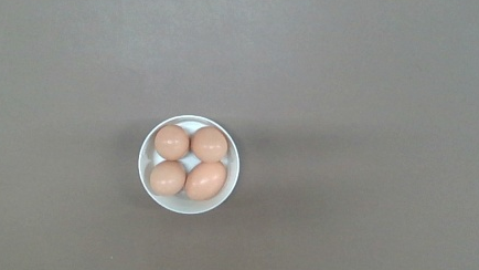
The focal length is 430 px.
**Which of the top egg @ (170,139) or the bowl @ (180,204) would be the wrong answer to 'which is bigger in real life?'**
the top egg

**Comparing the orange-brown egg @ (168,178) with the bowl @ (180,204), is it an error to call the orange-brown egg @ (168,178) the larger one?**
yes

